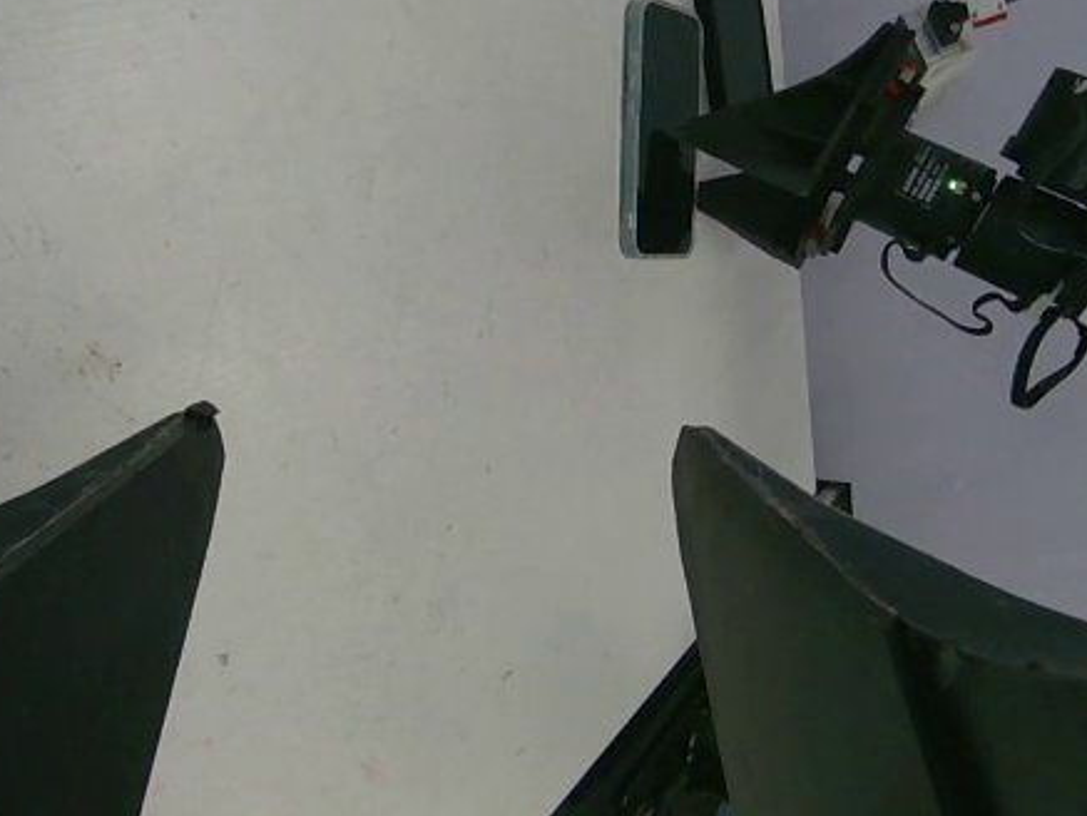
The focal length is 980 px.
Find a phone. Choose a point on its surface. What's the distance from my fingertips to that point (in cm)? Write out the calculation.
Where the fingertips would meet: at (441, 442), depth: about 14.9 cm
Phone: at (660, 33), depth: about 57.2 cm
Ahead = object depth - fingertip depth = 57.2 - 14.9 = 42.3 cm
Right of the fingertips: about 11.4 cm
Down from the fingertips: about -19.0 cm
Distance = sqrt(ahead^2 + right^2 + down^2) = sqrt(42.3^2 + 11.4^2 + (-19.0)^2) = 47.8 cm
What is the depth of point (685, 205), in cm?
61.0
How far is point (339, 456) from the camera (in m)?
0.41
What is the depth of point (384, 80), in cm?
41.7
